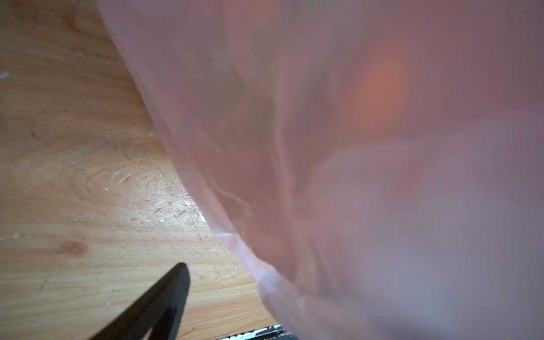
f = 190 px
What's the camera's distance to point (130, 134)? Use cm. Depth: 13.8 cm.
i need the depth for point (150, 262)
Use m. I'd say 0.165 m.
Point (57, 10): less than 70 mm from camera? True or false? False
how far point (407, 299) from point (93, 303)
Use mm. approx 227 mm
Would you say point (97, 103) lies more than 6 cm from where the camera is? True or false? True
